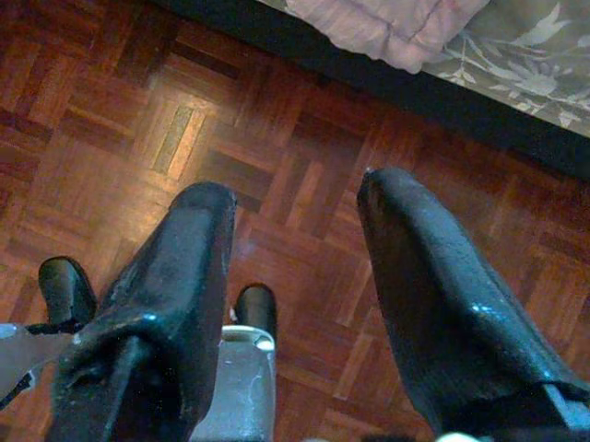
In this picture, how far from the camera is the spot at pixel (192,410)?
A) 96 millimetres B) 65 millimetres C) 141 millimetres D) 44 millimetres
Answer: B) 65 millimetres
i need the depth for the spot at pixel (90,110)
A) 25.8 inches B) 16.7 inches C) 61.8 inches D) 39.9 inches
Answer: A) 25.8 inches
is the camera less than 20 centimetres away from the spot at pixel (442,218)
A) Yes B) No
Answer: A) Yes
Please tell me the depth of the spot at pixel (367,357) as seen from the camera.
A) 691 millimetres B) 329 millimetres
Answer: A) 691 millimetres
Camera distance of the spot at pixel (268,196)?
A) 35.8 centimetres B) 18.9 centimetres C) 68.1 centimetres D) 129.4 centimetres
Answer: C) 68.1 centimetres
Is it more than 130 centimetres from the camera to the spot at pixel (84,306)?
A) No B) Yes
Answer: A) No
